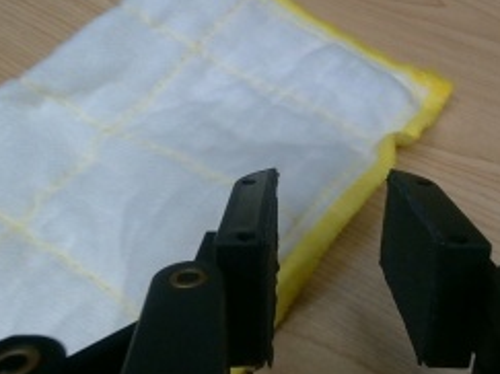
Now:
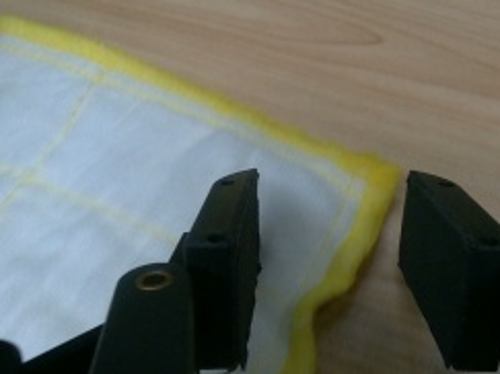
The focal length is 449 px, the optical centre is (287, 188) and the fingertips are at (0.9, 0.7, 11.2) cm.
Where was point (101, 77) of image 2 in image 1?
out of view
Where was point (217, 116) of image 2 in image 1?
[329, 36]
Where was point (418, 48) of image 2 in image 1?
[470, 12]
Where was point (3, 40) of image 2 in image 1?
out of view
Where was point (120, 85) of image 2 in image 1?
[264, 1]
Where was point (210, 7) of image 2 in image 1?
out of view
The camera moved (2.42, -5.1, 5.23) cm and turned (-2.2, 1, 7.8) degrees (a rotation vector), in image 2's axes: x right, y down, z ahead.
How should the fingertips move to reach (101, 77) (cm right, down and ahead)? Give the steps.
Same point in image 1: out of view, so can't triangulate
Estimated depth ~ 13.9 cm
Right of the camera = (x - centre x) * depth / focal length = (101 - 287) * 13.9 / 449 = -5.8 cm
Down from the camera = (y - centre y) * depth / focal length = (77 - 188) * 13.9 / 449 = -3.4 cm
From the fingertips = (right, down, depth) - fingertips = (-5.8, -3.4, 13.9) - (0.9, 0.7, 11.2) = (-6.7, -4.1, 2.7) cm
Between the fingers? no
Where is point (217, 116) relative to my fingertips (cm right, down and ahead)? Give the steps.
Same point in image 1: (329, 36)
Lens distortion: small
Corrected for the turn = (329, 36) rotated by (2.2, -1, -7.8) degrees = (299, 13)
Parallax in y = 13 - 116 = -103 px
Pixels from centre = 13 - 188 = -175 px
Depth = (focal length * move down - pixels from centre * move ahead) / parallax = (449 * (-5.1) - (-175) * 5.23) / (-103) = (-2289.9 - (-915.25)) / (-103) = -1374.65 / (-103) = 13.3 cm
Right of the camera = (x - centre x) * depth / focal length = (217 - 287) * 13.3 / 449 = -2.1 cm
Down from the camera = (y - centre y) * depth / focal length = (116 - 188) * 13.3 / 449 = -2.1 cm
From the fingertips = (right, down, depth) - fingertips = (-2.1, -2.1, 13.3) - (0.9, 0.7, 11.2) = (-3.0, -2.8, 2.1) cm
Between the fingers? no
